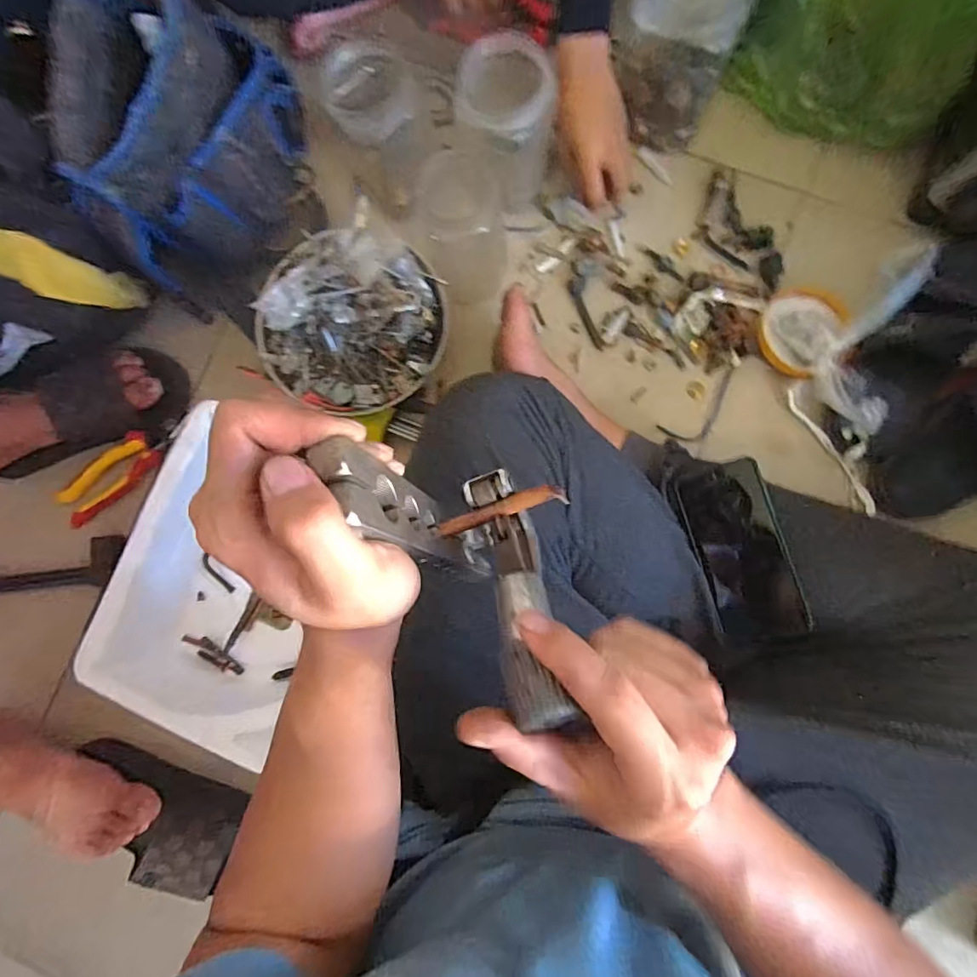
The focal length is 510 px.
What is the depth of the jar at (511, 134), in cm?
55.6
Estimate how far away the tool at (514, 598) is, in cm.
25.0
